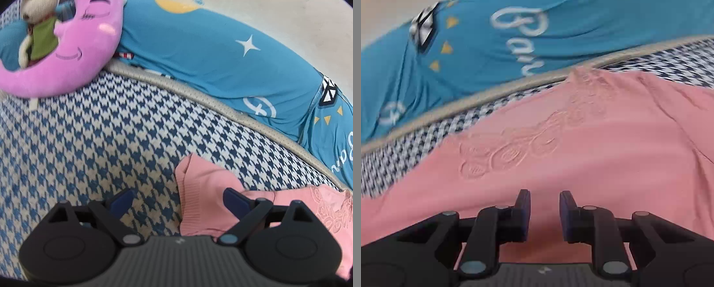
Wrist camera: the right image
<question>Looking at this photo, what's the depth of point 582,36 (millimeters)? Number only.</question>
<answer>346</answer>
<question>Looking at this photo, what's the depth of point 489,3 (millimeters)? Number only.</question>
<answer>321</answer>
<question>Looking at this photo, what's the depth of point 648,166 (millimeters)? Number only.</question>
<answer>206</answer>
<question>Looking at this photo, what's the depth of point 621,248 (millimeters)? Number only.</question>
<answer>63</answer>
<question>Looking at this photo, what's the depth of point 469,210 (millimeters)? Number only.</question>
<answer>231</answer>
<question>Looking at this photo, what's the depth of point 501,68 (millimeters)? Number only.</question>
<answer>365</answer>
